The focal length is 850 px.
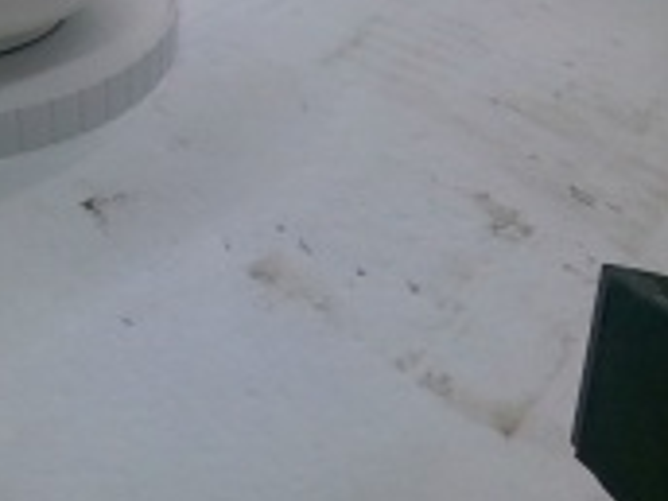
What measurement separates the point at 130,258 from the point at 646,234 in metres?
0.151

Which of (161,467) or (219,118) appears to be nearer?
(161,467)

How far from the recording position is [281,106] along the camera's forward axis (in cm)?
28.2

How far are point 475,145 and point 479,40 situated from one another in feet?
0.252

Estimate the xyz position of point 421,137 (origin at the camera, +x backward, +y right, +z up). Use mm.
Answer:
(-283, 27, 36)

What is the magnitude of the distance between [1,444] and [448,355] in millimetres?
107

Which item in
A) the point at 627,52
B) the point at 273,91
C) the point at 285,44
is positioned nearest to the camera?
the point at 273,91

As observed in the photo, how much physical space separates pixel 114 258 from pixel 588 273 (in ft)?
0.425

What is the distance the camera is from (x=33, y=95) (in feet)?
0.779

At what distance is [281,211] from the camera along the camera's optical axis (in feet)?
0.789

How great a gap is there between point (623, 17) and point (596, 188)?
138 mm

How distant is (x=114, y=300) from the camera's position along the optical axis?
20.2 centimetres

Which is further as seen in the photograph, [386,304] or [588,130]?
[588,130]

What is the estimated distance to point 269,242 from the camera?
22.9 cm

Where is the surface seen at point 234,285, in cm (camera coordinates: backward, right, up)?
(-21.4, -2.6, -0.9)

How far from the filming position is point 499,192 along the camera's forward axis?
26.8 cm

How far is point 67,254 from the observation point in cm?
21.0

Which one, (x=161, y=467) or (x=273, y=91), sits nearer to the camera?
(x=161, y=467)

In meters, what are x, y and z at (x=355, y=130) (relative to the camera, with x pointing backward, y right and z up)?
(-0.279, 0.006, 0.038)

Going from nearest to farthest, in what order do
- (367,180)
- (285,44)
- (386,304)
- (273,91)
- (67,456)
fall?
(67,456), (386,304), (367,180), (273,91), (285,44)

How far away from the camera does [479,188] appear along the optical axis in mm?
267

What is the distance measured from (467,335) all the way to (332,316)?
3.4 cm

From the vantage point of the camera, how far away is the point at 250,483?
171mm
